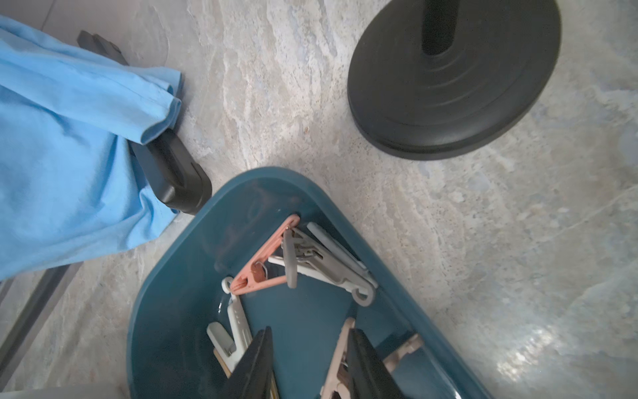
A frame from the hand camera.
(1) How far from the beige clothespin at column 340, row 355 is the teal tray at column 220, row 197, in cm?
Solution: 11.1 cm
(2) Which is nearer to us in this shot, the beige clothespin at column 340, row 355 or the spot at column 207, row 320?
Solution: the beige clothespin at column 340, row 355
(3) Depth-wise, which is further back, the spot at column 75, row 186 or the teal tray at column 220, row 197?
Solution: the spot at column 75, row 186
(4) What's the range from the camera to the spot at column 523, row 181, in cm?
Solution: 12.1 cm
